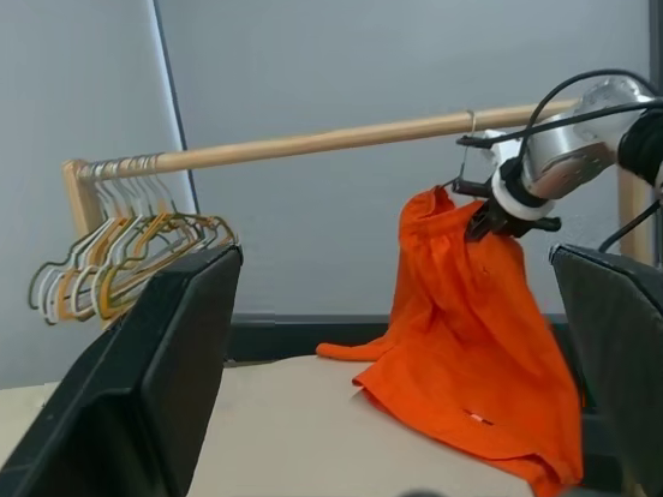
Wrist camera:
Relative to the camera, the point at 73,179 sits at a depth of 67.2 cm.
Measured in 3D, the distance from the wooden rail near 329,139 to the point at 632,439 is 59.1 cm.
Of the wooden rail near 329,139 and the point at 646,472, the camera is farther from the wooden rail near 329,139.
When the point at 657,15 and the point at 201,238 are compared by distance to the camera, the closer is the point at 201,238.
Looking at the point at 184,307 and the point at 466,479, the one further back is the point at 466,479.
